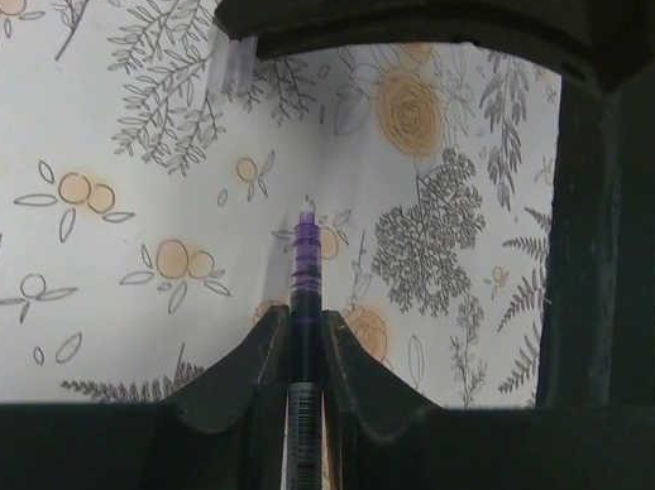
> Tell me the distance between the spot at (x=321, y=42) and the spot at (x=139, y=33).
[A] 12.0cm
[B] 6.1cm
B
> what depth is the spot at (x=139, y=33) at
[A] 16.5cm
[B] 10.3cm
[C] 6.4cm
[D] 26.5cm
A
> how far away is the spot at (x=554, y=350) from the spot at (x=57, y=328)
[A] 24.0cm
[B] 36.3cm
A
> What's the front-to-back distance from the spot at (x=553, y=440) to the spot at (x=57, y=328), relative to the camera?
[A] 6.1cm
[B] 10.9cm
B
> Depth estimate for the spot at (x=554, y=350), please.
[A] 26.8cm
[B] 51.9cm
A
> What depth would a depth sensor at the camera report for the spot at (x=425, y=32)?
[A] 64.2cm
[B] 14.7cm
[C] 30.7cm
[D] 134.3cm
B
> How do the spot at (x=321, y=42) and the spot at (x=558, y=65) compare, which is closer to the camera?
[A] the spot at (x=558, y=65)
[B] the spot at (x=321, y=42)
A
